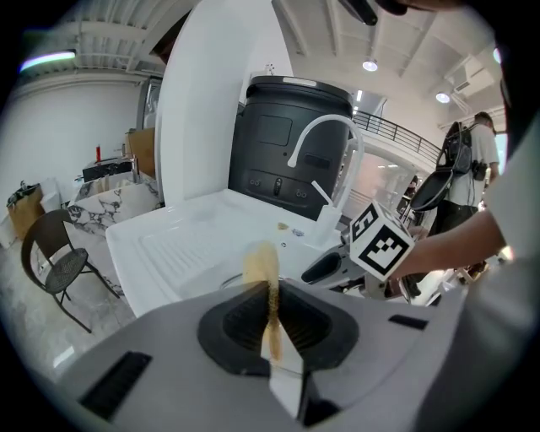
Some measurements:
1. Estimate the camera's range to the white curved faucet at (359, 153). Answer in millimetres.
249
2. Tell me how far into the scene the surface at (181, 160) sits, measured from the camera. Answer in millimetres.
366
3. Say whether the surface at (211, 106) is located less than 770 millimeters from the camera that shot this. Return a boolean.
true
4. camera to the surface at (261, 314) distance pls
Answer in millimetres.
87
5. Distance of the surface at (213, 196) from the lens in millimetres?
498
